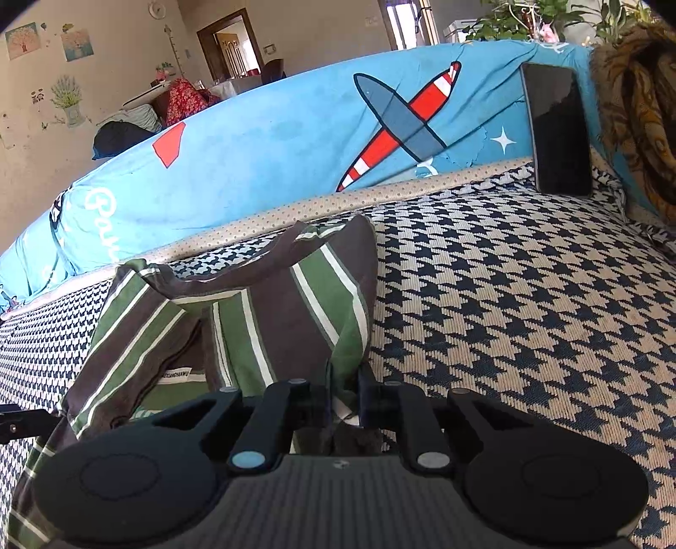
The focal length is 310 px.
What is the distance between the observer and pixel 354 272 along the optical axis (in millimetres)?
216

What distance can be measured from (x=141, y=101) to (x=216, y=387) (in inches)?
83.69

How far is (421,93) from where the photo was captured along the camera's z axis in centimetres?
29.1

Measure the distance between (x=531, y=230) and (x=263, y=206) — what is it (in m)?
0.30

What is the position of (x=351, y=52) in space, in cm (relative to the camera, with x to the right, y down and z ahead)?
(14.5, -301.6, 310.7)

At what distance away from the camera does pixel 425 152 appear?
1.036 ft

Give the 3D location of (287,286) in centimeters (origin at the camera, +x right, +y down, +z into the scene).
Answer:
(-4.0, -0.5, 24.2)

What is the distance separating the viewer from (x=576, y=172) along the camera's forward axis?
0.856ft

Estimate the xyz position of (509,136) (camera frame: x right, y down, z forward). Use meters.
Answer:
(0.195, -0.181, 0.292)

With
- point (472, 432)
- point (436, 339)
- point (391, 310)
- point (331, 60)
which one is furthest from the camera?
point (331, 60)

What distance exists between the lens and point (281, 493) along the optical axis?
1.84 inches

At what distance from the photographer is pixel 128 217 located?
1.305ft

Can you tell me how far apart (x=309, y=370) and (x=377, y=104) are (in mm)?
290

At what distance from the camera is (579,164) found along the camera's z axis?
25.7 cm

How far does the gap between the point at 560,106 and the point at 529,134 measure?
0.187 feet

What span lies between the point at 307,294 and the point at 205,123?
0.29m

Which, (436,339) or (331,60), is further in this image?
(331,60)

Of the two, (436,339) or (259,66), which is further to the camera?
(259,66)

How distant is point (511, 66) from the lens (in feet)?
0.83

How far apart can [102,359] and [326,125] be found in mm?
349

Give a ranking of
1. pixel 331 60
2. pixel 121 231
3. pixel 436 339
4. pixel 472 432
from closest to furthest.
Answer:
pixel 472 432 → pixel 436 339 → pixel 121 231 → pixel 331 60

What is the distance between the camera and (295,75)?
12.30 inches

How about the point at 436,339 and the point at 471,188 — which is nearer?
the point at 436,339
